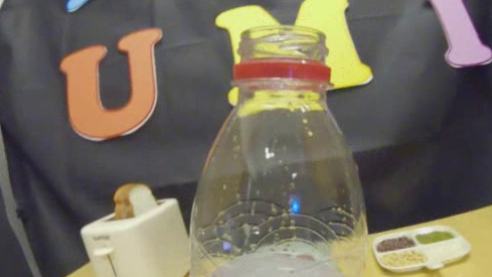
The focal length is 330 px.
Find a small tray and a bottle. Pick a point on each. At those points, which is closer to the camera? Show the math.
Small tray: pixel (404, 251), depth ≈ 49.1 cm
Bottle: pixel (279, 209), depth ≈ 9.6 cm
Comparison: 9.6 < 49.1
Answer: bottle
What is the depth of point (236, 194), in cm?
9.8
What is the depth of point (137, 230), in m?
0.46
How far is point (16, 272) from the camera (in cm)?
70.3
